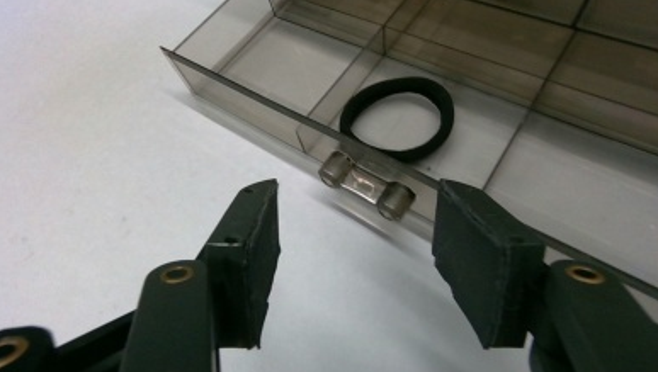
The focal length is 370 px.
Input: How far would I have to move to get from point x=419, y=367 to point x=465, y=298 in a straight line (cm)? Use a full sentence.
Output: The distance separating point x=419, y=367 and point x=465, y=298 is roughly 4.9 centimeters.
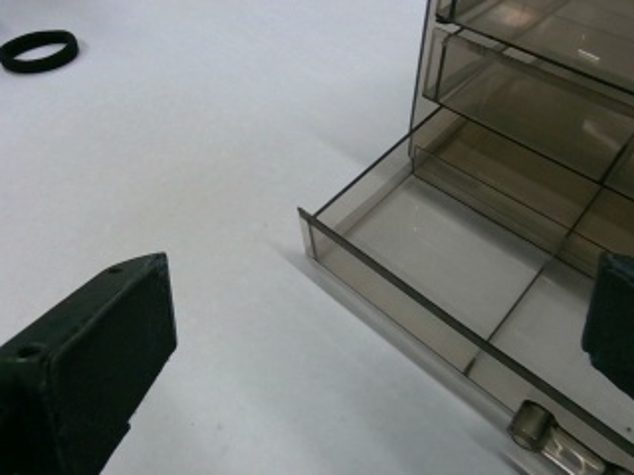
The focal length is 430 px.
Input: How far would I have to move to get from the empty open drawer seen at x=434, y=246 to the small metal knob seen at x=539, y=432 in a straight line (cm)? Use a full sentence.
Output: The distance separating the empty open drawer seen at x=434, y=246 and the small metal knob seen at x=539, y=432 is roughly 8.2 centimeters.
